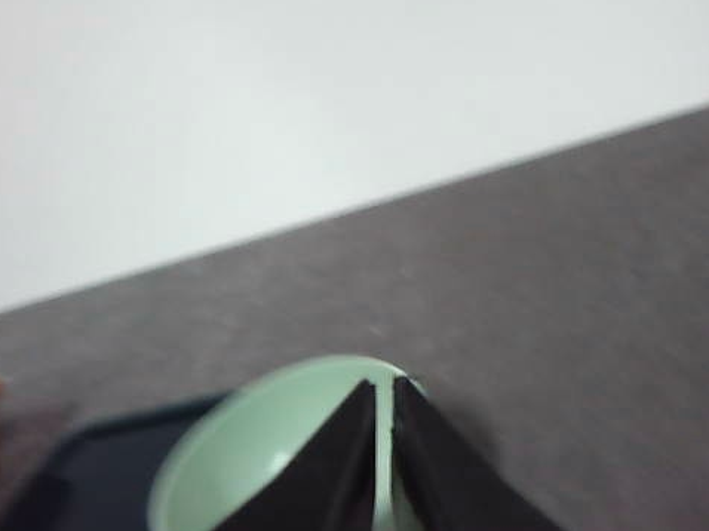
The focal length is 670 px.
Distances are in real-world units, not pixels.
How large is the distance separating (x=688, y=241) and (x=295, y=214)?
43.8 centimetres

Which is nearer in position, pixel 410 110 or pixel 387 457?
pixel 387 457

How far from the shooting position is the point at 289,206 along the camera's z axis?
2.512 ft

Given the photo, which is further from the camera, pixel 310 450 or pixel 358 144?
pixel 358 144

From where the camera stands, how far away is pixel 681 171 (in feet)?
1.780

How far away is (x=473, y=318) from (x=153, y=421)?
23.5 cm

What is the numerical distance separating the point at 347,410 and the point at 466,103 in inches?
23.91

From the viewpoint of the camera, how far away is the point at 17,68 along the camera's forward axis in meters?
0.735

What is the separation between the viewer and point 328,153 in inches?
28.59

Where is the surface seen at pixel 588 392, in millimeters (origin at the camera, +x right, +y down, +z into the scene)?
(124, 68, 356)

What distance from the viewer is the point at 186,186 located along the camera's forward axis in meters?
0.771

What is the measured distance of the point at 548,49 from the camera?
2.096 feet

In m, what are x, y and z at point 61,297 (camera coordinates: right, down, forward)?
(-0.355, 0.038, 0.836)

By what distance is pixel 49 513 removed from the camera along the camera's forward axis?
42.9cm

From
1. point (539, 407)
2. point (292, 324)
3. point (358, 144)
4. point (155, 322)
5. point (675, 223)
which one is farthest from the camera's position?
point (358, 144)

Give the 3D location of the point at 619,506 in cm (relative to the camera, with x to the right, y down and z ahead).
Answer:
(11.4, 10.4, 28.9)

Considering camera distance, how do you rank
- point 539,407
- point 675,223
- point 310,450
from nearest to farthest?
1. point 310,450
2. point 539,407
3. point 675,223

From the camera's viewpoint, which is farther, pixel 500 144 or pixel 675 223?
pixel 500 144

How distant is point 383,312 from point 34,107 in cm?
49.1

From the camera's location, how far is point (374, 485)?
4.39 inches

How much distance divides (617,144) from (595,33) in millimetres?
108

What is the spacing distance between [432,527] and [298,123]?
0.665 meters

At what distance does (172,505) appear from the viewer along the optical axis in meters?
0.331
